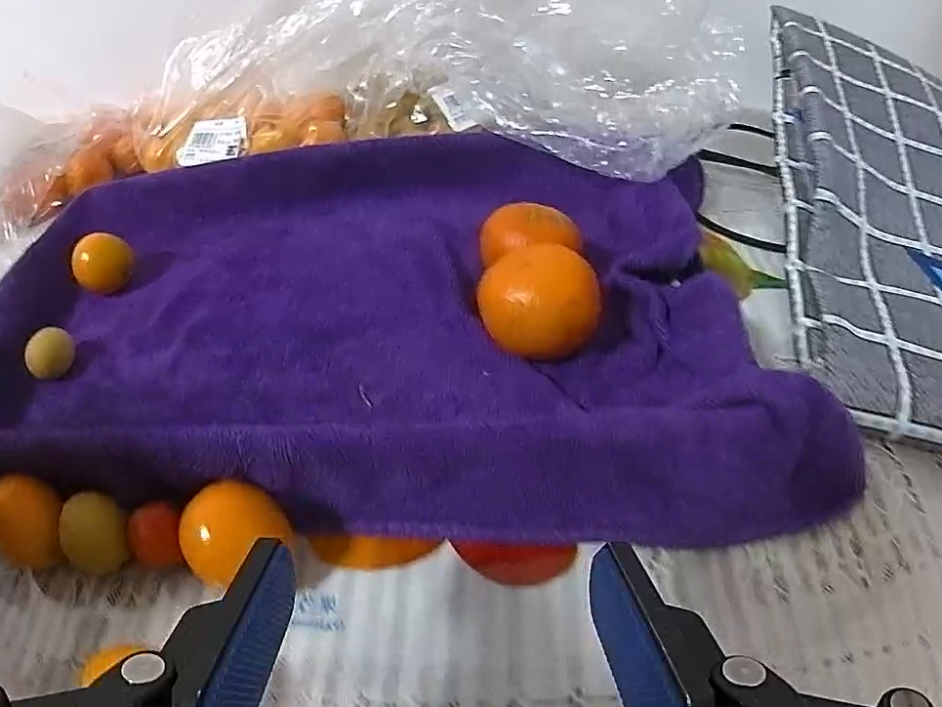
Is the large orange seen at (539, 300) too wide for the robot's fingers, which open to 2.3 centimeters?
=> yes
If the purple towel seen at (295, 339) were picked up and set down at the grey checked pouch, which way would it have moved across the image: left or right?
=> right
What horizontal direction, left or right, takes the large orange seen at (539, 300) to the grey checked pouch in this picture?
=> right
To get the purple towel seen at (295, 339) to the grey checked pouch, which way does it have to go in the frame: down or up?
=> up
